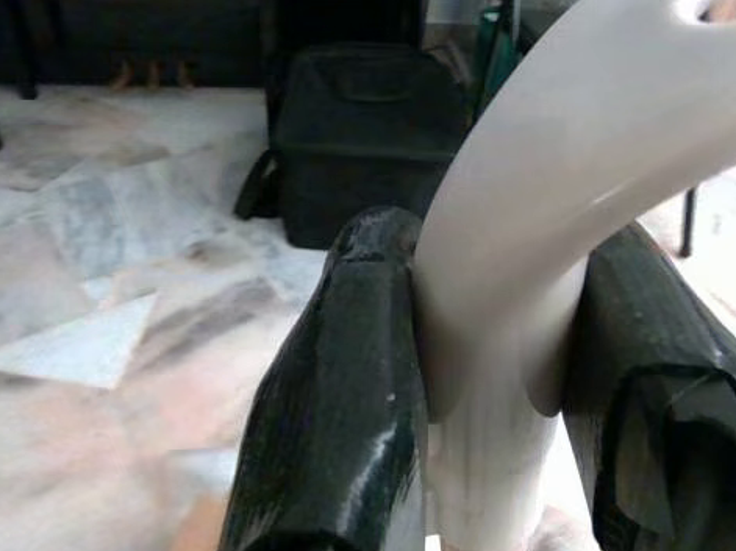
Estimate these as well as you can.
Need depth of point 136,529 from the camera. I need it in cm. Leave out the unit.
84.9
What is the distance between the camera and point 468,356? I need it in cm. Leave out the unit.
7.1
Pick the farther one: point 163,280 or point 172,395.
point 163,280
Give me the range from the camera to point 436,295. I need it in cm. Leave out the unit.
6.9
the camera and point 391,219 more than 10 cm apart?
nope
